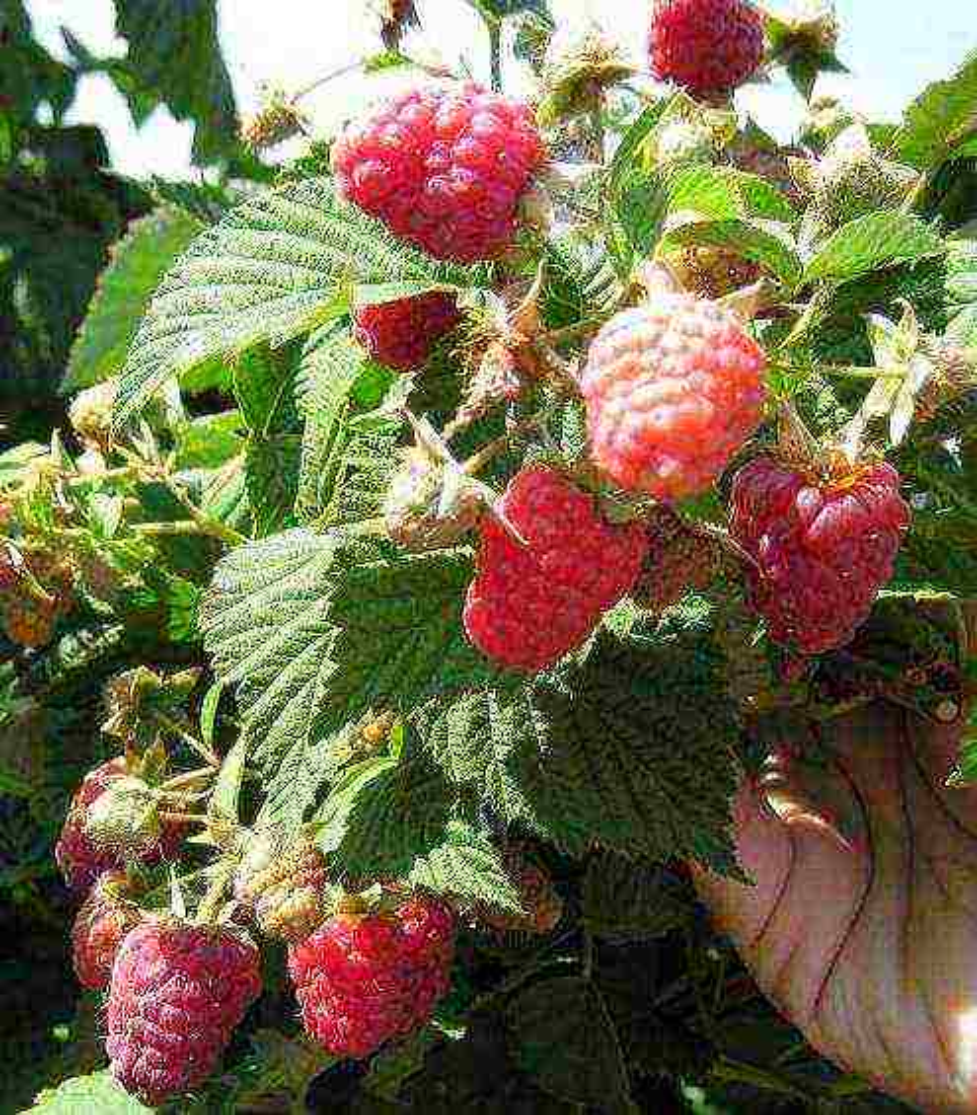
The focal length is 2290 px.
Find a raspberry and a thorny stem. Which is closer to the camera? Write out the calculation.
Raspberry: pixel (443, 168), depth ~ 26.5 cm
Thorny stem: pixel (216, 892), depth ~ 34.6 cm
Comparison: 26.5 < 34.6
Closer: raspberry
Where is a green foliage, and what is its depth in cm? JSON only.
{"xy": [267, 283], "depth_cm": 29.1}
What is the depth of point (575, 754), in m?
0.313
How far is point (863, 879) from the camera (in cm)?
37.9
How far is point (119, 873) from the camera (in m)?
0.368
